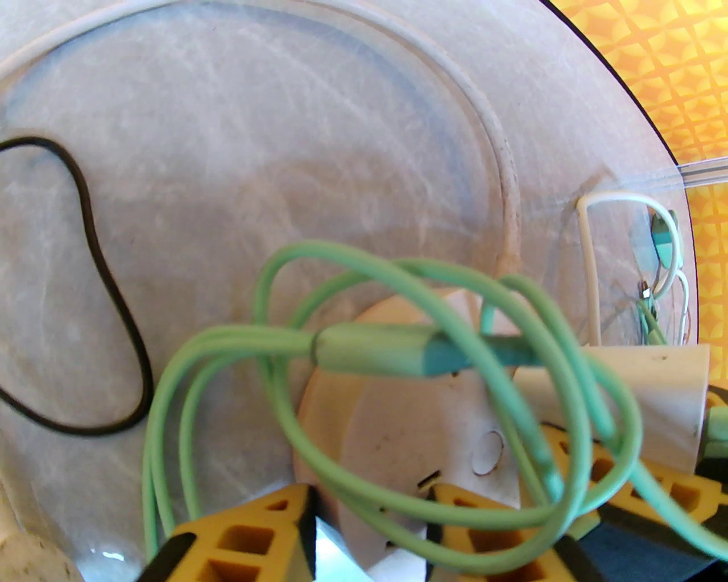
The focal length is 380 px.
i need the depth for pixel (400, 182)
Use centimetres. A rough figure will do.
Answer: 13cm.
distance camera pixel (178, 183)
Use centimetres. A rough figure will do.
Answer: 9cm.
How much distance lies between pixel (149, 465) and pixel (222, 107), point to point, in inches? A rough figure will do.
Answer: 4in.
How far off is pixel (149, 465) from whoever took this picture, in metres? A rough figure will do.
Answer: 0.08m.
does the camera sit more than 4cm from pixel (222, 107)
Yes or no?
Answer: Yes.
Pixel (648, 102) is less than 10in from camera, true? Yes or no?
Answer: No.
